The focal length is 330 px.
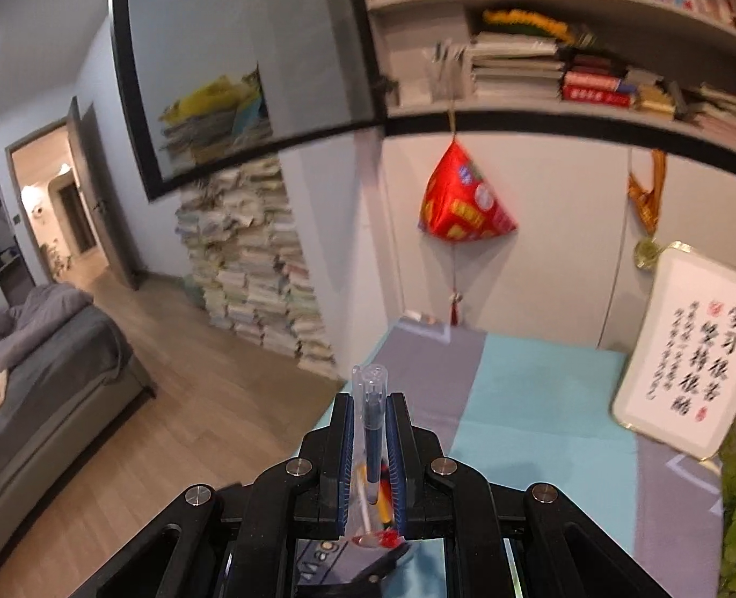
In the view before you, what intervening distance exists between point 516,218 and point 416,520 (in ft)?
2.131

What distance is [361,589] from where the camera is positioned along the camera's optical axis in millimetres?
173

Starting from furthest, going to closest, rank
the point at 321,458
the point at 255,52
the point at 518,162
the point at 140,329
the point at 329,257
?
the point at 140,329, the point at 329,257, the point at 518,162, the point at 255,52, the point at 321,458

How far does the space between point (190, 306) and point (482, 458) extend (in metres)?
2.106

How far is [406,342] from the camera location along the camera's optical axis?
0.555 m

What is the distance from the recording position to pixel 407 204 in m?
0.719

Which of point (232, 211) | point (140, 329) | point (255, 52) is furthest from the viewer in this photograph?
point (140, 329)

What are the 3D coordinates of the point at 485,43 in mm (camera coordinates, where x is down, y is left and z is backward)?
(-531, -239, -498)

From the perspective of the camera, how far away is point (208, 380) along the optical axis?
1322mm

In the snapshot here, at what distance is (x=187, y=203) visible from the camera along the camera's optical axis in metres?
1.231

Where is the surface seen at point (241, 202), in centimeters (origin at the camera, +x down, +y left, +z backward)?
(-33.7, 43.4, -105.3)

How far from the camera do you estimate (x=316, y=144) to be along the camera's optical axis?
674 millimetres

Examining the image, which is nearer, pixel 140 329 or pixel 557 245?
pixel 557 245

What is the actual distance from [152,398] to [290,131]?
4.564 feet

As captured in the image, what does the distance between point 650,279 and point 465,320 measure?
0.467m

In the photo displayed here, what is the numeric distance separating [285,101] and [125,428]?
145.3 centimetres

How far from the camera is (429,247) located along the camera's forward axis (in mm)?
751

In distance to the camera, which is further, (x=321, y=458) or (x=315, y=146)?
(x=315, y=146)

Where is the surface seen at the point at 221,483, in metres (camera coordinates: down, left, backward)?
(0.594, 0.479, -0.879)

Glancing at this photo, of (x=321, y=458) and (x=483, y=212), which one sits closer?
(x=321, y=458)

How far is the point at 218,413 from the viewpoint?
3.786ft

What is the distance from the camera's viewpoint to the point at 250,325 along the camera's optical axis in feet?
4.767

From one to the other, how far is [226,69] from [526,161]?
53.1 cm
